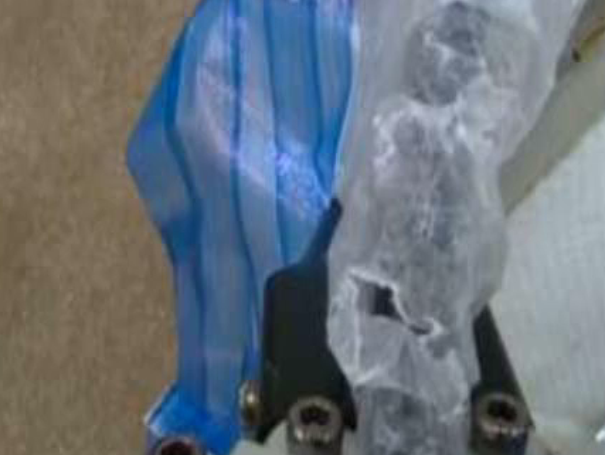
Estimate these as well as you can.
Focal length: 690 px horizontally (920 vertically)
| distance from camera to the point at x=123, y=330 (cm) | 42.0 |
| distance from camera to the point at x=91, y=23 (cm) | 52.3 |
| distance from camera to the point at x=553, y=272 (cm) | 15.9 |
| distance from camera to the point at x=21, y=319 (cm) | 41.5 |
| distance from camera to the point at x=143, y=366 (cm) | 41.1 |
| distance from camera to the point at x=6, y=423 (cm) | 38.8 |
